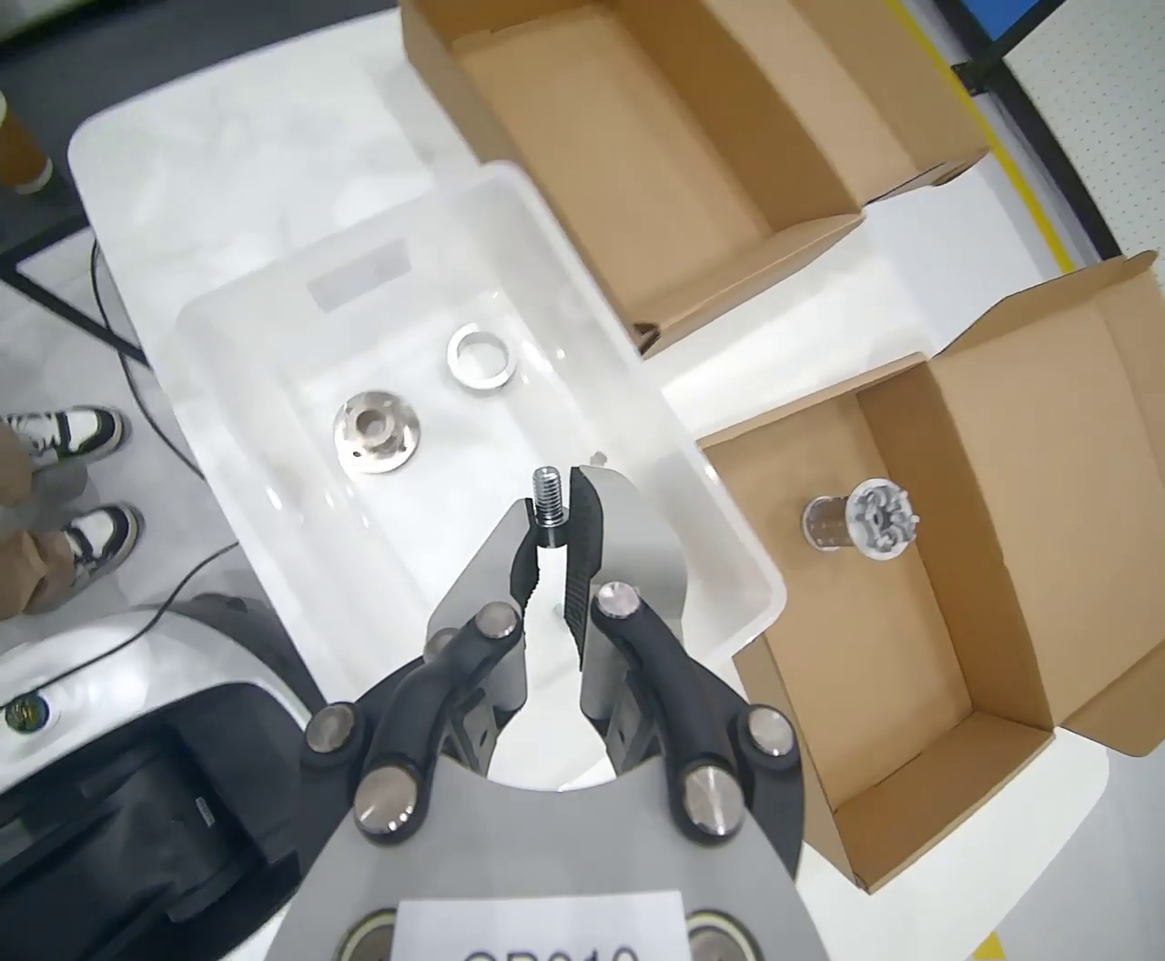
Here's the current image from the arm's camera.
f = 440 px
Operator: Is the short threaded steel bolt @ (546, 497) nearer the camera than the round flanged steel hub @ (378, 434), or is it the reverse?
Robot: short threaded steel bolt
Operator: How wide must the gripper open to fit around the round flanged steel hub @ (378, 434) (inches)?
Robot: 2.3
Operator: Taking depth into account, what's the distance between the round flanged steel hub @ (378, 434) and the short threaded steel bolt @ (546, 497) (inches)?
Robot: 8.8
